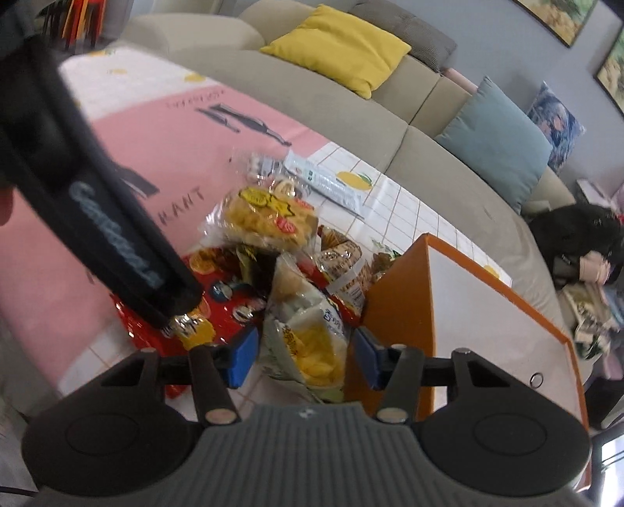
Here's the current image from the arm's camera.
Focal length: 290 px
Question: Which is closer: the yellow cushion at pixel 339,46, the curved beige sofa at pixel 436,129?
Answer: The yellow cushion

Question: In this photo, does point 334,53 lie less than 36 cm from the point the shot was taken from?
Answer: No

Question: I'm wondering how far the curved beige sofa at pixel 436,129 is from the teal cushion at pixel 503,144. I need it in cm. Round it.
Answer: 28 cm

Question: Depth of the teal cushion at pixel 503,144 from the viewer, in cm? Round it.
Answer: 87 cm

